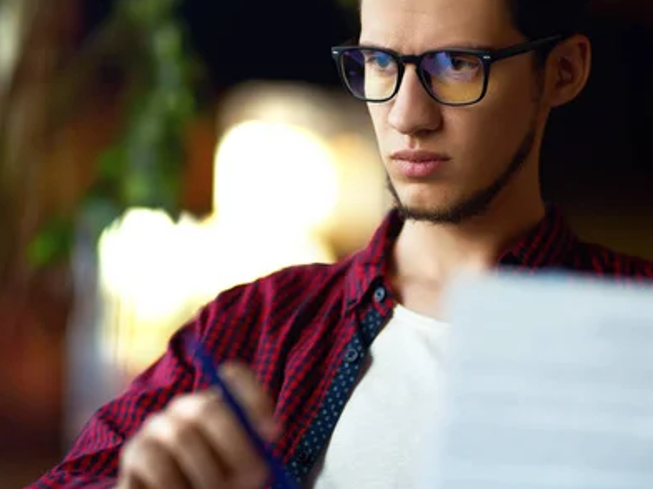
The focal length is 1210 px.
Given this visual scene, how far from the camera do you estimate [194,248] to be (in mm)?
4519

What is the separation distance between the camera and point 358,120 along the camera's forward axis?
5.22m

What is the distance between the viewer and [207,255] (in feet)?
14.9

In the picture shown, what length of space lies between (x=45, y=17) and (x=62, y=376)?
3122mm

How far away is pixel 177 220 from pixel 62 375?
301 cm

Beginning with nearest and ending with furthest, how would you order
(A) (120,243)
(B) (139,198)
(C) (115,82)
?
(B) (139,198)
(A) (120,243)
(C) (115,82)

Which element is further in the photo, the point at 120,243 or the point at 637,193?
the point at 637,193

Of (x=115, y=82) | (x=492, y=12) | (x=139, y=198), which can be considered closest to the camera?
(x=492, y=12)

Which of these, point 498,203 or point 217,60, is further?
point 217,60

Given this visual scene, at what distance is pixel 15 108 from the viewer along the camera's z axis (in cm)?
245

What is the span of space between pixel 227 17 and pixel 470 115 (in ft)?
10.9

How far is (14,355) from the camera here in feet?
17.2

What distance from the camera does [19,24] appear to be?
244 centimetres

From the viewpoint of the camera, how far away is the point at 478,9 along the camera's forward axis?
130 cm

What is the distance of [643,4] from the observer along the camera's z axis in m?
4.83

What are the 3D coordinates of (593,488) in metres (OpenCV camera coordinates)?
(0.16, 0.15, 0.75)

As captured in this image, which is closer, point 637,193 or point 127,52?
point 127,52

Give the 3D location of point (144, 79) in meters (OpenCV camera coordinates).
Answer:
(-0.41, -0.37, 2.70)

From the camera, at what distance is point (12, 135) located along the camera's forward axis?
243cm

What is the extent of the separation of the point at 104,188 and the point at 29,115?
0.93 ft

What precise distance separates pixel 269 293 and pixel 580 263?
14.2 inches

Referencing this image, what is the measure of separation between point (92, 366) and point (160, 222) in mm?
1452

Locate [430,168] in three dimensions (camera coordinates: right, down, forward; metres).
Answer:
(0.11, -0.08, 1.29)
